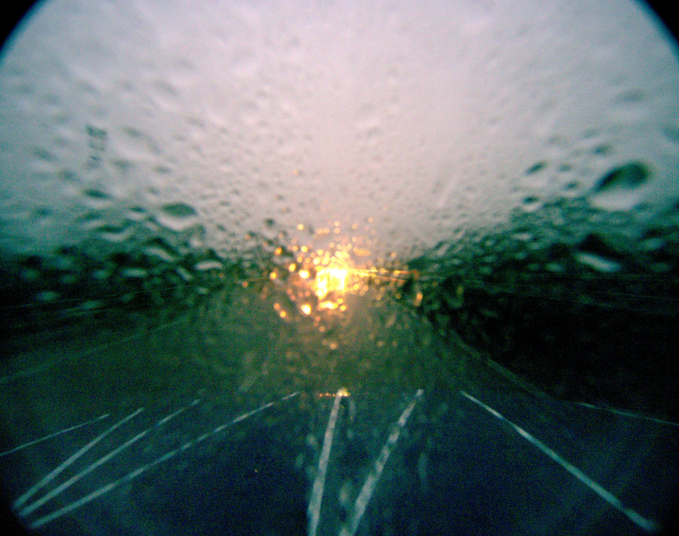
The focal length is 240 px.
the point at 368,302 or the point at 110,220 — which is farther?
the point at 110,220

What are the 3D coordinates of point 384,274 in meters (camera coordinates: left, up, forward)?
(-3.87, -0.37, 20.87)

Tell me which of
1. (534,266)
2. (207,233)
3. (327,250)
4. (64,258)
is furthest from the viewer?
(534,266)

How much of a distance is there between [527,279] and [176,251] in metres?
36.0

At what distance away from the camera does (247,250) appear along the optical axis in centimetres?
4401

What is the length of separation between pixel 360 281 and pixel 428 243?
126ft

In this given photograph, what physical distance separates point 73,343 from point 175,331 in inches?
84.6

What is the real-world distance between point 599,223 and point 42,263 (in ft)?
142

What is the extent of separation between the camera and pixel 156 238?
745 inches

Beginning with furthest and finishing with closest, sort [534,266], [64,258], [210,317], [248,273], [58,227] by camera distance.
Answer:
1. [248,273]
2. [534,266]
3. [64,258]
4. [58,227]
5. [210,317]

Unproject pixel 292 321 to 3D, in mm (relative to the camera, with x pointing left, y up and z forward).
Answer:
(1553, -1613, 7623)

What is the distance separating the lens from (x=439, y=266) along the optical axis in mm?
48094

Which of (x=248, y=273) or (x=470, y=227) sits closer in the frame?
(x=470, y=227)

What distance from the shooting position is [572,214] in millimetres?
24682

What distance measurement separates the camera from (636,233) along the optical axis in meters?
18.9

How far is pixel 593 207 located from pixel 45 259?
43.5 meters

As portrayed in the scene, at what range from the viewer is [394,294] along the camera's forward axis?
1363 cm

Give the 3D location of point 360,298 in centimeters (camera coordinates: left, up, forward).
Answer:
(-98, -142, 1207)

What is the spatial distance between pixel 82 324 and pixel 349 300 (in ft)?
30.7

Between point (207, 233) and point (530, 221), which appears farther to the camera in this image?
point (530, 221)

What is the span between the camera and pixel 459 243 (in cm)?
3962

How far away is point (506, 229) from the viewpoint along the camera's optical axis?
29.9 m

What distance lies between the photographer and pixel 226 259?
2991 cm
